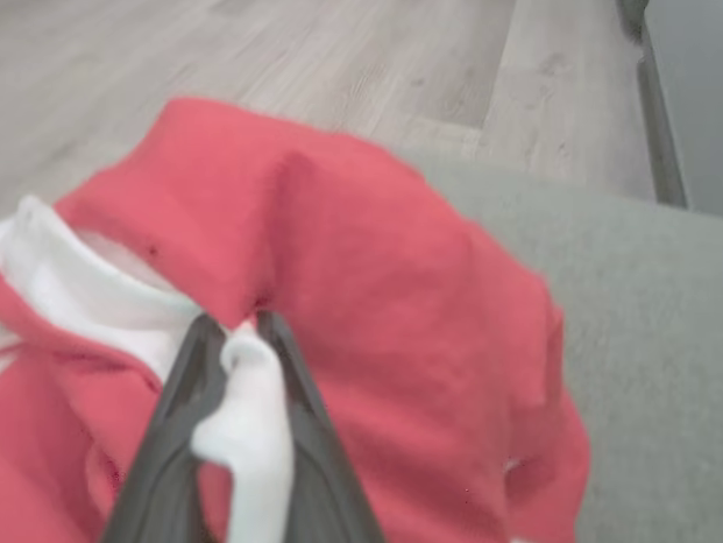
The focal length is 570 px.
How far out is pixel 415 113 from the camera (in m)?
1.153

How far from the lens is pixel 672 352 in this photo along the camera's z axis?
243 millimetres

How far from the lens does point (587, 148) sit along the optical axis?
1.133 metres

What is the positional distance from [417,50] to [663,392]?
1.270 metres

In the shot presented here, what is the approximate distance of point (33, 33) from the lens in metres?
1.225

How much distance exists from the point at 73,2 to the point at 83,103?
564 millimetres

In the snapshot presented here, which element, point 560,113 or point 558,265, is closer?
point 558,265

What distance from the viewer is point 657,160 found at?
1.111 m

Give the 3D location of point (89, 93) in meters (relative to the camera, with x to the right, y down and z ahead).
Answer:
(-0.534, -0.357, 1.055)

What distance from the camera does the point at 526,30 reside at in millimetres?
1529

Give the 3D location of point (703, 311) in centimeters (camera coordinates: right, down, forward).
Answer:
(13.9, 1.7, 26.5)

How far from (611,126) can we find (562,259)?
1042mm

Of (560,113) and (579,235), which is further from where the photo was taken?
(560,113)

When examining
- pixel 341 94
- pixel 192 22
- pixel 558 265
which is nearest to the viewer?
pixel 558 265

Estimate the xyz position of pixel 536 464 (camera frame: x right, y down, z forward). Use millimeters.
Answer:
(43, 48, 152)

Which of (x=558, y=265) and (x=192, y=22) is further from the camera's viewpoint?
(x=192, y=22)

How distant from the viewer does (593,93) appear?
1.304 m

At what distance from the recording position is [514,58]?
1393mm

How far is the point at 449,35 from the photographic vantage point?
1.462m

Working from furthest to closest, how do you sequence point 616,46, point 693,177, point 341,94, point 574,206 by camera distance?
point 616,46
point 341,94
point 693,177
point 574,206

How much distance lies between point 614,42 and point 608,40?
1.6cm

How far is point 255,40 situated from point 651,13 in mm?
824

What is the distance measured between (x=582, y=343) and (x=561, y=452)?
9.2 cm
